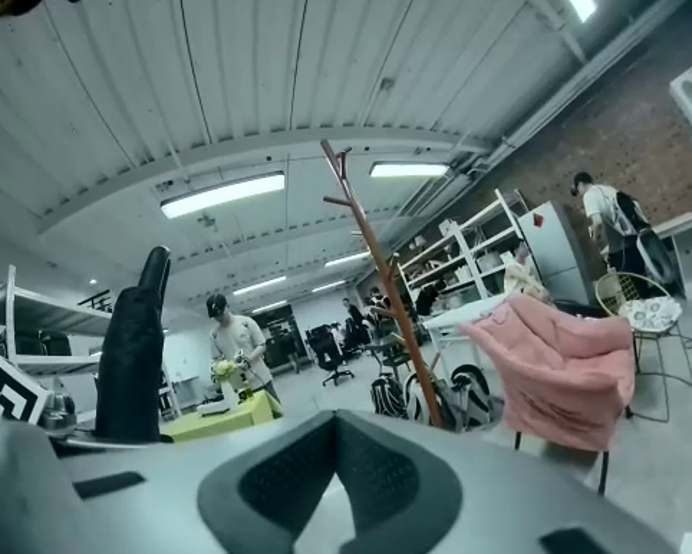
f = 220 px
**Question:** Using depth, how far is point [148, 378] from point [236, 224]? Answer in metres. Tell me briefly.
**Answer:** Straight line: 3.05 metres.

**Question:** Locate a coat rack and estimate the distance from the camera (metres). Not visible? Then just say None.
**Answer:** [386, 274], 0.63 metres

